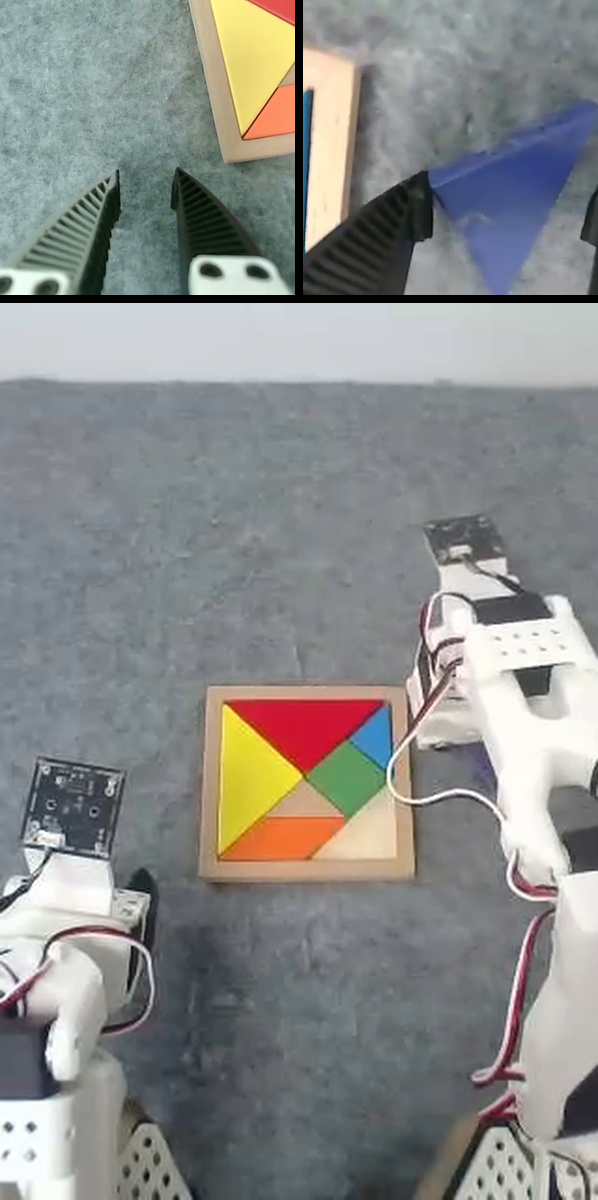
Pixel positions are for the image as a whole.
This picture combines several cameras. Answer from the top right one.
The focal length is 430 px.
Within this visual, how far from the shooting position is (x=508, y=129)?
117 mm

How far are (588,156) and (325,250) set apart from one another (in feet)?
0.237

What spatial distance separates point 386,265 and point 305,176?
3.8cm

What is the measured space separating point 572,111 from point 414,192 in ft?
0.154

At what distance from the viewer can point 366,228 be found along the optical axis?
0.102m

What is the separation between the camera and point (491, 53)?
11.0 cm

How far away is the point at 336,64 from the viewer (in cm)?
10.5

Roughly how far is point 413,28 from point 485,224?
56mm

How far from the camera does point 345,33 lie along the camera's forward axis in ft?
0.361

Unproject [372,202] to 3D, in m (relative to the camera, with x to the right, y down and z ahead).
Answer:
(-0.020, 0.014, 0.110)

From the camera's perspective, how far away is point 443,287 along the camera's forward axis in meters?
0.139

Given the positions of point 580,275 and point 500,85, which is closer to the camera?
point 500,85

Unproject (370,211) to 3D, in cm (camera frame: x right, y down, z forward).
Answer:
(-1.9, 1.6, 10.7)

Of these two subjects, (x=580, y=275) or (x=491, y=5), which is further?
(x=580, y=275)

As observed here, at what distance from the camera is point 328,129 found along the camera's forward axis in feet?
0.365

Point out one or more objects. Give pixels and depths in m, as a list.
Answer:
- dark blue triangle (521, 169): 0.115 m
- wooden tray (336, 129): 0.111 m

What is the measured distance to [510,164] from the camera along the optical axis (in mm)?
114
